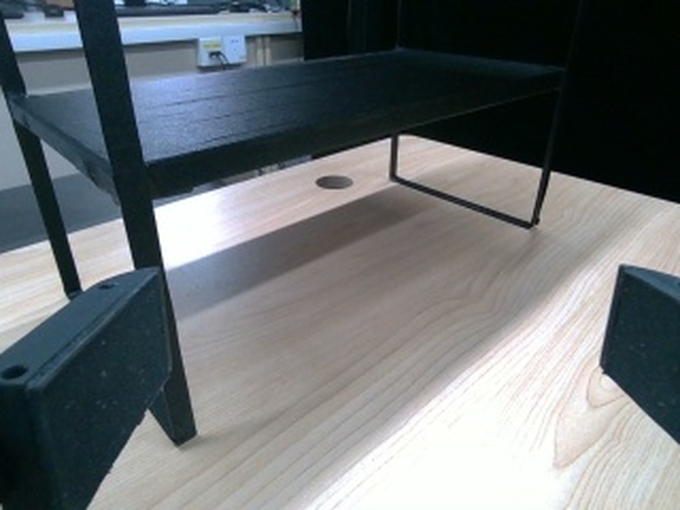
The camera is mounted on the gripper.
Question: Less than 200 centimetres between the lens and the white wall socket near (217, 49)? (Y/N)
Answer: Y.

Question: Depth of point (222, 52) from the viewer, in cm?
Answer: The camera is 160.0 centimetres from point (222, 52).

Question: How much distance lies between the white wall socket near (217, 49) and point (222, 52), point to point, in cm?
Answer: They're about 1.8 centimetres apart.

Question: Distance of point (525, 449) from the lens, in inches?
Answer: Close to 11.5 inches.

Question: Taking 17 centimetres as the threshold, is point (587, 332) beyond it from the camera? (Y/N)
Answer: Y.

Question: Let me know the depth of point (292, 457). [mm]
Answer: The camera is 283 millimetres from point (292, 457).

